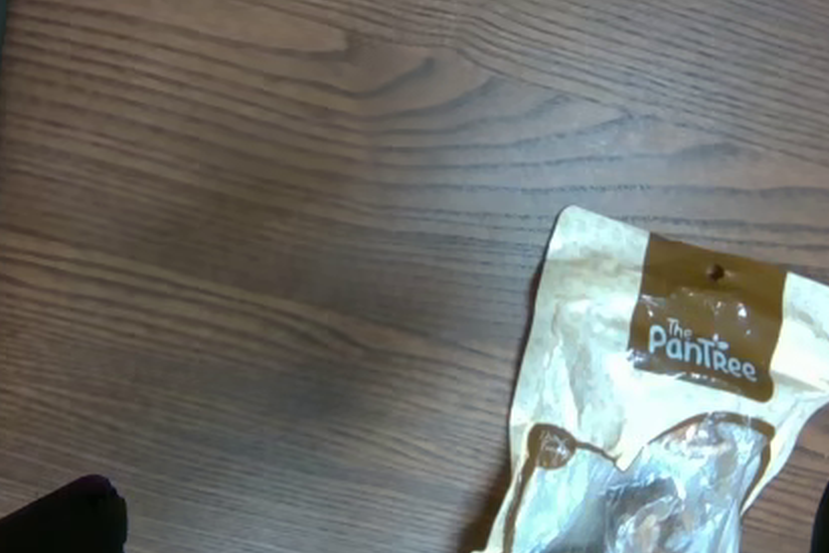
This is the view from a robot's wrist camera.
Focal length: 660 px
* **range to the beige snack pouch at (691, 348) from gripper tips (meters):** 0.22
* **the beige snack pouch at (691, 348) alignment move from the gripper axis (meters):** 0.10 to the right, then 0.08 down
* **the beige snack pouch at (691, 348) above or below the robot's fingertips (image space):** above
